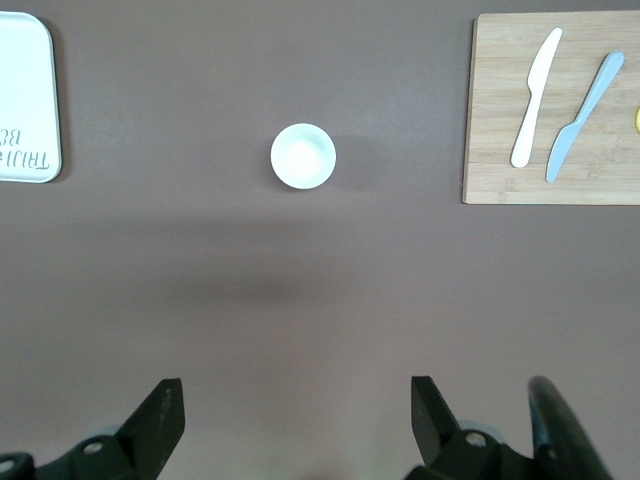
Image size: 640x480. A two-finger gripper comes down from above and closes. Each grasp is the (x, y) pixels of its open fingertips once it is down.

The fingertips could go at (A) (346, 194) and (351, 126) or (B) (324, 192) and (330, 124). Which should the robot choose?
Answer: B

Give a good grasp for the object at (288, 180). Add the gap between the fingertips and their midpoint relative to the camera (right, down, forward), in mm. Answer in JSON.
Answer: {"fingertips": [[302, 190], [304, 123]], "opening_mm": 89, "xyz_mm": [-26, -115, 526]}

